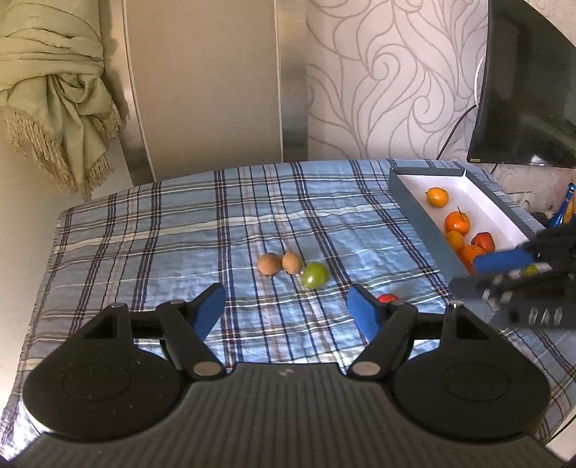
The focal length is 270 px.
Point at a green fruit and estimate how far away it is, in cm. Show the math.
Position in the image: (315, 277)
Edges: (302, 275), (328, 275)
Apparent size = 328 − 302 = 26 px
Actual size ≈ 2.7 cm
Depth = focal length × actual size / apparent size = 270 × 2.7 / 26 = 28.0 cm
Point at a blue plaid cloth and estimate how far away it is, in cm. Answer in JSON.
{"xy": [144, 246], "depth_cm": 33.7}
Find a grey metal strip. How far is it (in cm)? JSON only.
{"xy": [291, 12], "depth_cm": 36.6}
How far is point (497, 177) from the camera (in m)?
0.745
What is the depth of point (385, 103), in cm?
56.1
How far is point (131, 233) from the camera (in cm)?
35.7
